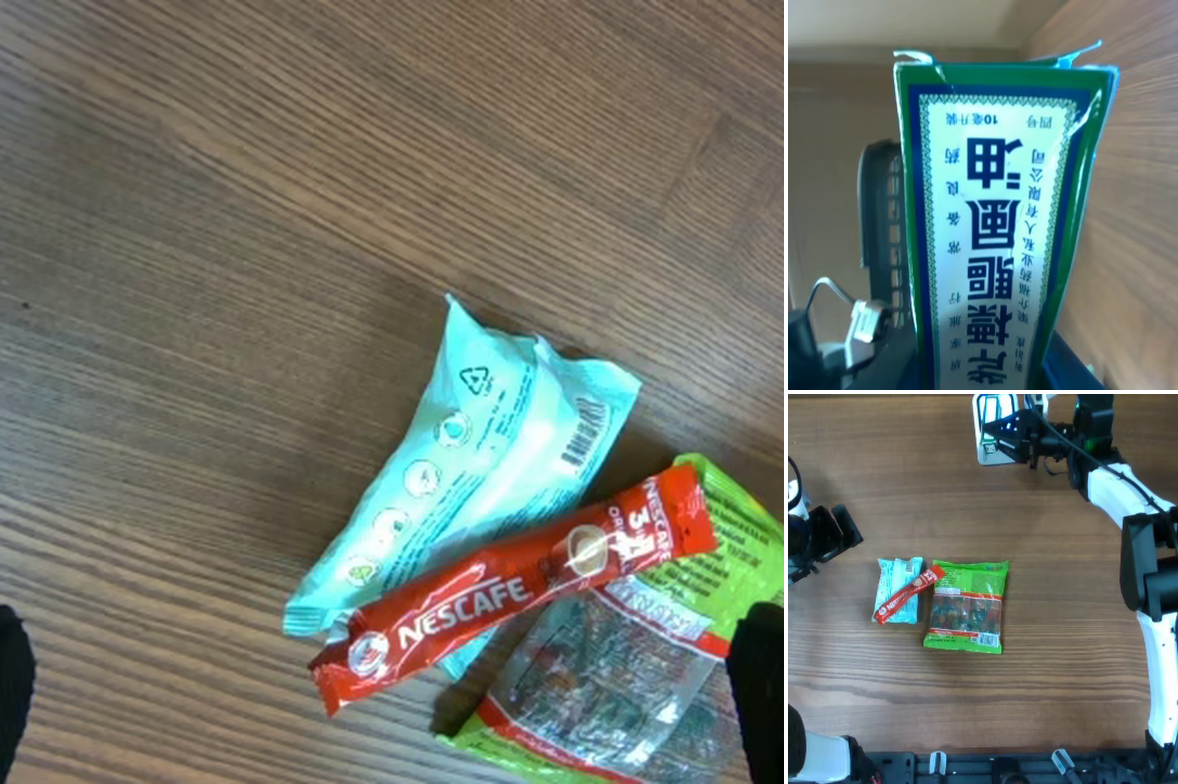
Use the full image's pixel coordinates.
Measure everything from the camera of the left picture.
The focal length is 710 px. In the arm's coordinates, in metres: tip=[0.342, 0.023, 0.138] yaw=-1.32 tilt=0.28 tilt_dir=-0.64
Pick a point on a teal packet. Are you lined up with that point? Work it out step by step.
Teal packet: at (473, 471)
Going straight down, the gripper lands at: (282, 369)
Offset right in the picture ≈ 0.059 m
Offset up in the picture ≈ -0.028 m
Picture right, in the arm's axes = (cos(yaw), sin(yaw)) = (cos(-1.32), sin(-1.32)) = (0.248, -0.969)
Picture up, in the arm's axes = (-sin(yaw), cos(yaw)) = (0.969, 0.248)
Move = offset right × picture right + offset up × picture up = 0.059 × (0.248, -0.969) + (-0.028) × (0.969, 0.248) = (-0.013, -0.064) m
Goal = tip + move = (0.342, 0.023) + (-0.013, -0.064) = (0.329, -0.041) m
Distance to move = √((-0.013)² + (-0.064)²) = 0.065 m
Lined up (within 0.02 m)? 0.065 ≥ 0.02, so no
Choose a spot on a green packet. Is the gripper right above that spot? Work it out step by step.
Green packet: at (669, 651)
Going straight down, the gripper lands at: (282, 369)
Offset right in the picture ≈ 0.150 m
Offset up in the picture ≈ -0.118 m
Picture right, in the arm's axes = (cos(yaw), sin(yaw)) = (cos(-1.32), sin(-1.32)) = (0.248, -0.969)
Picture up, in the arm's axes = (-sin(yaw), cos(yaw)) = (0.969, 0.248)
Move = offset right × picture right + offset up × picture up = 0.150 × (0.248, -0.969) + (-0.118) × (0.969, 0.248) = (-0.077, -0.175) m
Goal = tip + move = (0.342, 0.023) + (-0.077, -0.175) = (0.265, -0.152) m
Distance to move = √((-0.077)² + (-0.175)²) = 0.191 m
Lined up (within 0.02 m)? 0.191 ≥ 0.02, so no
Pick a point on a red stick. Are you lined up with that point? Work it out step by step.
Red stick: at (514, 587)
Going straight down, the gripper lands at: (282, 369)
Offset right in the picture ≈ 0.073 m
Offset up in the picture ≈ -0.069 m
Picture right, in the arm's axes = (cos(yaw), sin(yaw)) = (cos(-1.32), sin(-1.32)) = (0.248, -0.969)
Picture up, in the arm's axes = (-sin(yaw), cos(yaw)) = (0.969, 0.248)
Move = offset right × picture right + offset up × picture up = 0.073 × (0.248, -0.969) + (-0.069) × (0.969, 0.248) = (-0.049, -0.088) m
Goal = tip + move = (0.342, 0.023) + (-0.049, -0.088) = (0.293, -0.065) m
Distance to move = √((-0.049)² + (-0.088)²) = 0.101 m
Lined up (within 0.02 m)? 0.101 ≥ 0.02, so no
